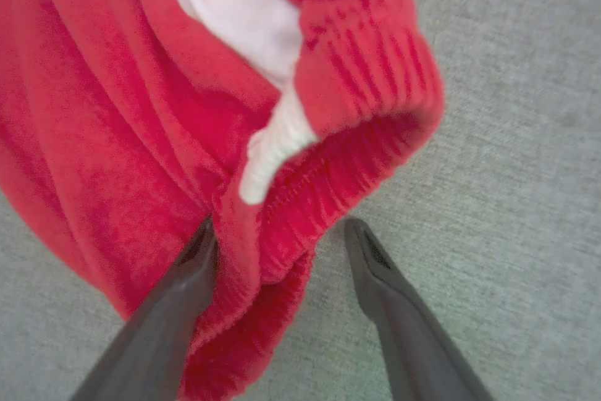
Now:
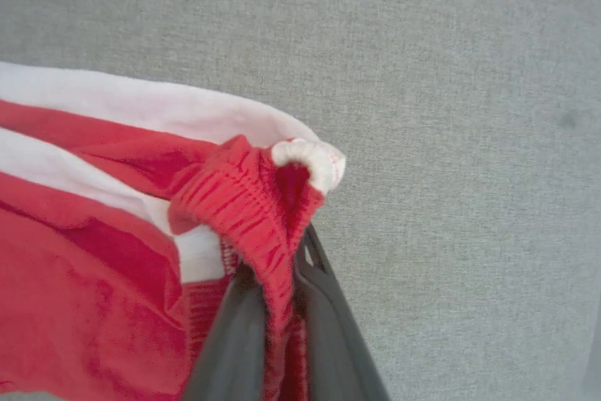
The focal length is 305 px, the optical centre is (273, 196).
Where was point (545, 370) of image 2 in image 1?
out of view
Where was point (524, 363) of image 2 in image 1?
out of view
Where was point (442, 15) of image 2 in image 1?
out of view
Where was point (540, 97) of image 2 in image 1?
out of view
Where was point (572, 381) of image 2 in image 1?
out of view
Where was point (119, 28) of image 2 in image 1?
out of view
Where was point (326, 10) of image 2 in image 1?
out of view
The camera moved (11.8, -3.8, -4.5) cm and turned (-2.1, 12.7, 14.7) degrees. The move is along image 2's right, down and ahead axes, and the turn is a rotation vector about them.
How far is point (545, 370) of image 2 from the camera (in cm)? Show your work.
In image 1: out of view, so can't triangulate
Estimated depth: about 18.7 cm
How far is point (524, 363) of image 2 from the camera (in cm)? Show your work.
In image 1: out of view, so can't triangulate
Estimated depth: about 18.4 cm
